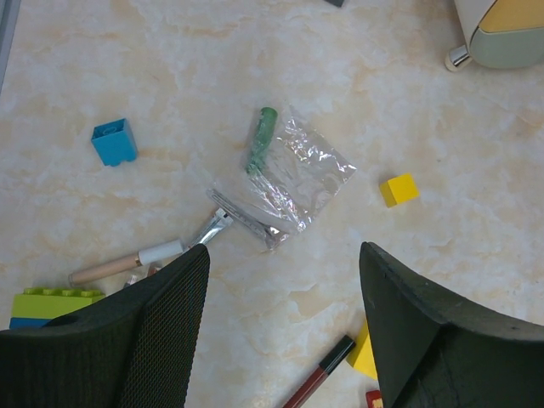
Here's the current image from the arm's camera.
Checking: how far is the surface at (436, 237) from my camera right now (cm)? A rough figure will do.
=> 37
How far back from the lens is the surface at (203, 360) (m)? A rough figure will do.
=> 0.34
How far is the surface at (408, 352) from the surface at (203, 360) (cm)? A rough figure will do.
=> 29
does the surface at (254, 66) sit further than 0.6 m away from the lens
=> no
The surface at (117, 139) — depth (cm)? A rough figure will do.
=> 34
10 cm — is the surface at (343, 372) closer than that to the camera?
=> no
